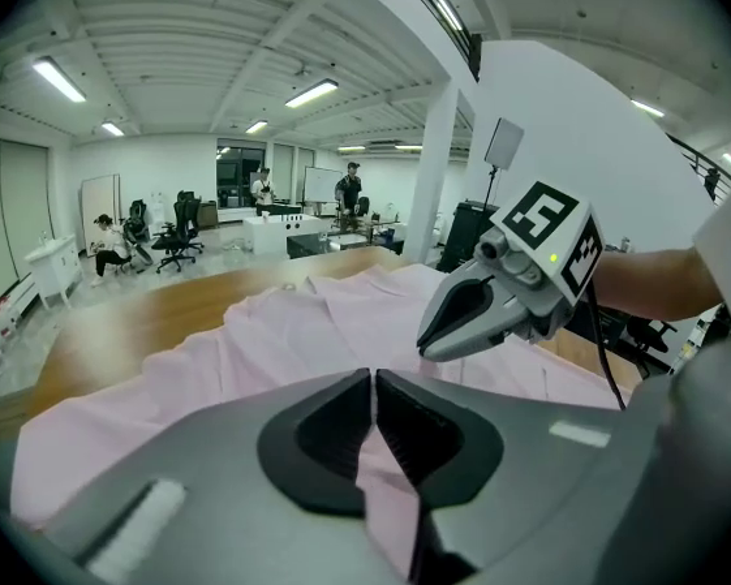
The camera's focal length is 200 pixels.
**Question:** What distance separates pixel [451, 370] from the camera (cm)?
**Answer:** Its depth is about 27 cm.

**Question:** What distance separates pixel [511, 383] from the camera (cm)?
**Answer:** Its depth is about 25 cm.

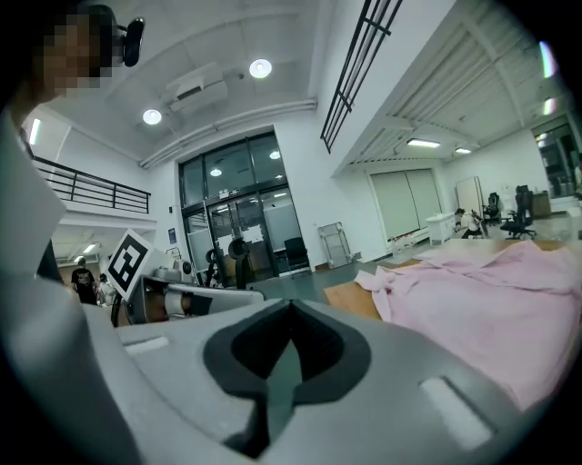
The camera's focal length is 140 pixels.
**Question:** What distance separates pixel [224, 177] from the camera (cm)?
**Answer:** Its depth is about 373 cm.

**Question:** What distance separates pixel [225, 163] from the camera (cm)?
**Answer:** Its depth is about 374 cm.

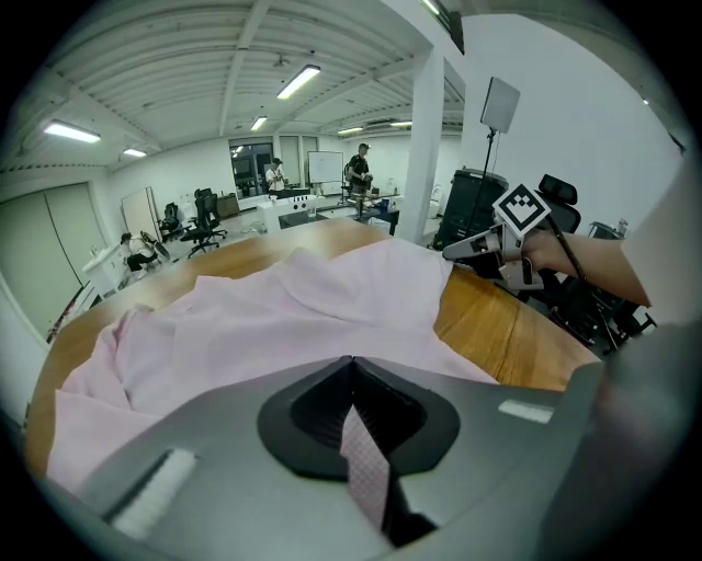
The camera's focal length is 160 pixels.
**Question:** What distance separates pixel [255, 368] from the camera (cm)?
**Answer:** Its depth is about 13 cm.

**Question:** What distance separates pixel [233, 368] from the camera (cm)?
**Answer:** Its depth is about 12 cm.

